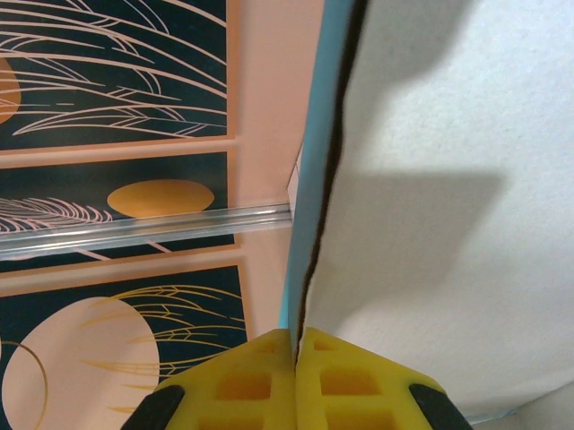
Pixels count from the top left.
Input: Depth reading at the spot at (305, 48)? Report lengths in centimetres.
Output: 35.9 cm
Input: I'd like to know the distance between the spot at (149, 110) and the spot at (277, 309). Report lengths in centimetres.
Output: 44.2 cm
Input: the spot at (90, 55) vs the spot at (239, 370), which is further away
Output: The spot at (90, 55)
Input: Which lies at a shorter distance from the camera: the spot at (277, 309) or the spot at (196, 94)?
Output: The spot at (196, 94)
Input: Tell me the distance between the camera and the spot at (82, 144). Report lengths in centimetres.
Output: 44.2 cm
